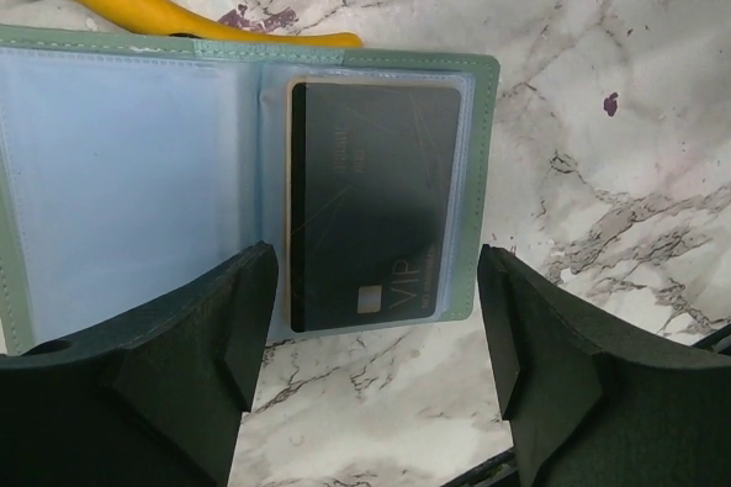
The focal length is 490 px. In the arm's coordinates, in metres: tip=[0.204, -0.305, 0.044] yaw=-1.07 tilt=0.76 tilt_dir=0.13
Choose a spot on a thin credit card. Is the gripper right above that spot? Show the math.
Thin credit card: at (371, 157)
Going straight down, the gripper lands at: (363, 245)
Error right in the image ≈ 0.002 m
Error up in the image ≈ 0.030 m
Image right, in the arm's axes = (cos(yaw), sin(yaw)) = (cos(-1.07), sin(-1.07)) = (0.480, -0.877)
Image up, in the arm's axes = (-sin(yaw), cos(yaw)) = (0.877, 0.480)
Move = error right × image right + error up × image up = 0.002 × (0.480, -0.877) + 0.030 × (0.877, 0.480) = (0.027, 0.013) m
Goal = tip + move = (0.204, -0.305) + (0.027, 0.013) = (0.231, -0.292) m
Length of the move = √(0.027² + 0.013²) = 0.030 m
Lined up (within 0.02 m)? 0.030 ≥ 0.02, so no
